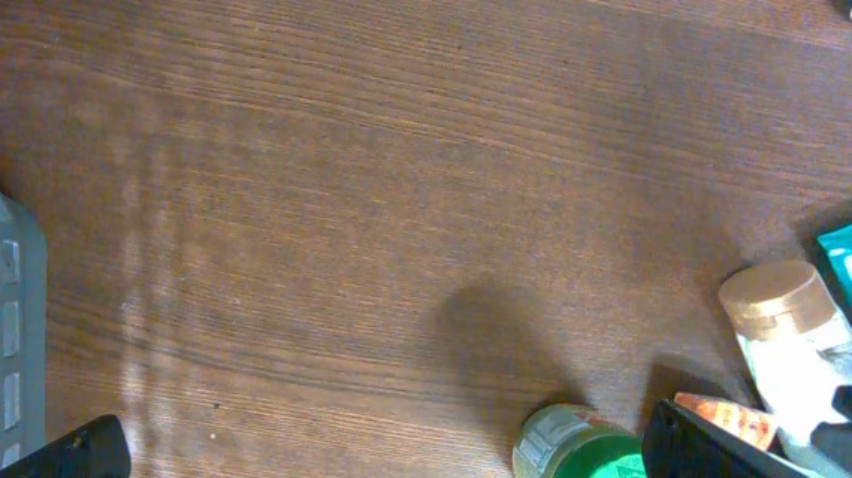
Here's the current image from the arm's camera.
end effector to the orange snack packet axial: 14.6 centimetres
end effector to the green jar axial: 10.1 centimetres
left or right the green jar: Right
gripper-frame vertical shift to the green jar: Down: 11.5 centimetres
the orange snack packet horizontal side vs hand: Right
